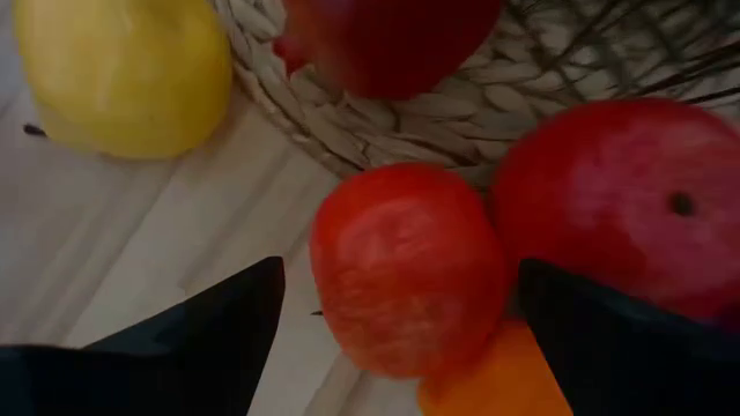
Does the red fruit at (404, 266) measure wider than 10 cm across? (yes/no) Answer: no
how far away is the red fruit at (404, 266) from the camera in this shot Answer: That's 4.3 in.
